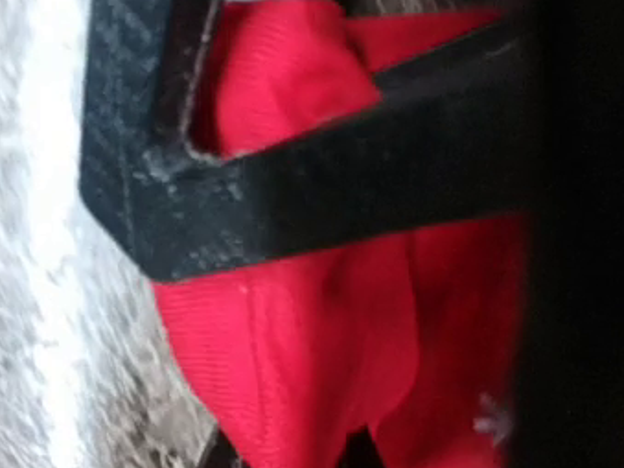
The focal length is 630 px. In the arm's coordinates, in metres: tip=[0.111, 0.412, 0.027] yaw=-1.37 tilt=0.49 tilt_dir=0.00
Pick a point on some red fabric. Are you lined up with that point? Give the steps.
Red fabric: pixel (383, 334)
Spot straight below the gripper: (266, 338)
Error right in the picture ≈ 0.013 m
Error up in the picture ≈ 0.010 m
Picture right, in the arm's axes = (cos(yaw), sin(yaw)) = (cos(-1.37), sin(-1.37)) = (0.199, -0.980)
Picture up, in the arm's axes = (-sin(yaw), cos(yaw)) = (0.980, 0.199)
Move = error right · picture right + error up · picture up = 0.013 · (0.199, -0.980) + 0.010 · (0.980, 0.199) = (0.012, -0.011) m
Goal = tip + move = (0.111, 0.412) + (0.012, -0.011) = (0.123, 0.401) m
Distance to move = √(0.012² + (-0.011)²) = 0.016 m
Lined up (within 0.02 m)? 0.016 < 0.02, so yes
